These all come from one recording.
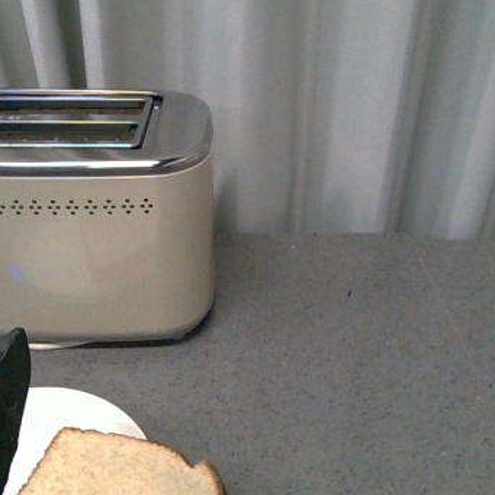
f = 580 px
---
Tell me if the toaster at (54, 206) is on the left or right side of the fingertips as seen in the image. left
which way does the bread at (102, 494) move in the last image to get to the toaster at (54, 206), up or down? up
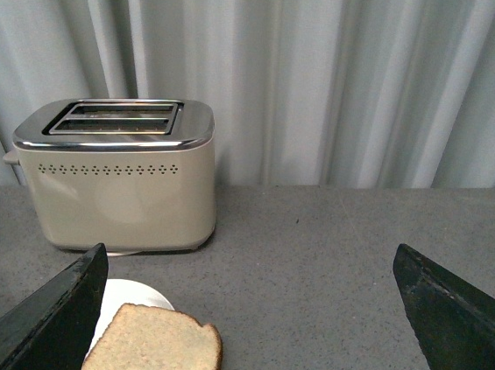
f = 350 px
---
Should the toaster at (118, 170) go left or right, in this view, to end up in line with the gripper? right
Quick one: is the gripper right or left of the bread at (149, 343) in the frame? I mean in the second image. right
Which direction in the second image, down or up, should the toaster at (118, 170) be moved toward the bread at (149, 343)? down
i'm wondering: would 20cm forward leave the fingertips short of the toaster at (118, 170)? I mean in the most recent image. yes
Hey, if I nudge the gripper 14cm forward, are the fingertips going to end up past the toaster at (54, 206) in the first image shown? no
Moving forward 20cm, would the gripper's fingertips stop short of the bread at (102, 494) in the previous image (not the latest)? no
